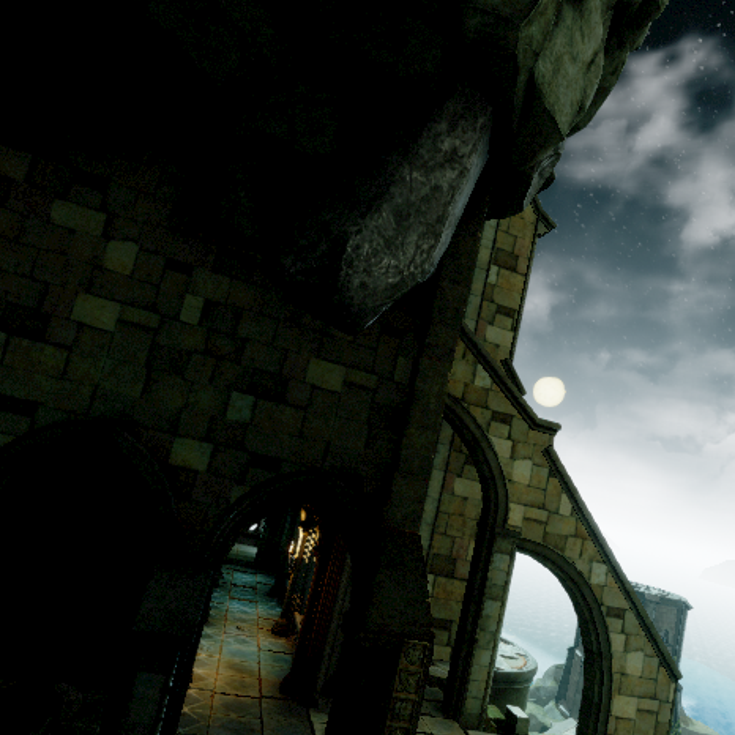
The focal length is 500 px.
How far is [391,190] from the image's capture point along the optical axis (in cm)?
724

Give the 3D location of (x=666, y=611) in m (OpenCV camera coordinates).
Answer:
(21.10, 17.17, 33.22)

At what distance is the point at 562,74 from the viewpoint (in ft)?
25.9

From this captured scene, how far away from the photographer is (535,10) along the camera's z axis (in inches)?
272

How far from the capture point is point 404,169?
728 cm

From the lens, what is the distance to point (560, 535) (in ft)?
40.5

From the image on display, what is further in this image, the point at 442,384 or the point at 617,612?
the point at 617,612

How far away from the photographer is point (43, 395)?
6.82 m

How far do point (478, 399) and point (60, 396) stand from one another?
8.86 metres

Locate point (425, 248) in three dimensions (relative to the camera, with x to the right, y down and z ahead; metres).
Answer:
(0.86, -1.70, 7.53)

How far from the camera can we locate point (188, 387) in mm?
7236

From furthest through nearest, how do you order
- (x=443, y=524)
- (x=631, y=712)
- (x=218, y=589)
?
(x=218, y=589), (x=443, y=524), (x=631, y=712)

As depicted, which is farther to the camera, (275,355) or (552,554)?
(552,554)

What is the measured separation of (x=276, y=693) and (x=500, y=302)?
13.7 metres

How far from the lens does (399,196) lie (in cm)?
729

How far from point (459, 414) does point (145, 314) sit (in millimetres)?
7563

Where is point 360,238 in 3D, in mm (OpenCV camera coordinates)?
(-77, -1726, 7138)

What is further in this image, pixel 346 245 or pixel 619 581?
pixel 619 581

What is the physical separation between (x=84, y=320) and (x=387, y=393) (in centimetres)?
434

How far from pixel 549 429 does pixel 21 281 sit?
36.6 feet

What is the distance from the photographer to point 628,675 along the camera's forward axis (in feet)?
39.8

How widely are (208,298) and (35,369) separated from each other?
242 centimetres

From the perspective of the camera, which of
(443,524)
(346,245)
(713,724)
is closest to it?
(346,245)
